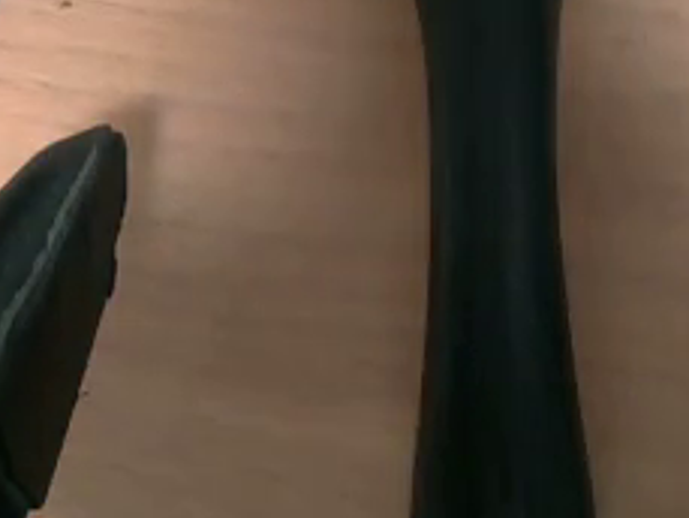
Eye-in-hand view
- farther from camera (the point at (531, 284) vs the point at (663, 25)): point at (663, 25)
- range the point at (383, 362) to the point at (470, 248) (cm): 2
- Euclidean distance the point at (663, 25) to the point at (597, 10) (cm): 1
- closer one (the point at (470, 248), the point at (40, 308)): point at (40, 308)
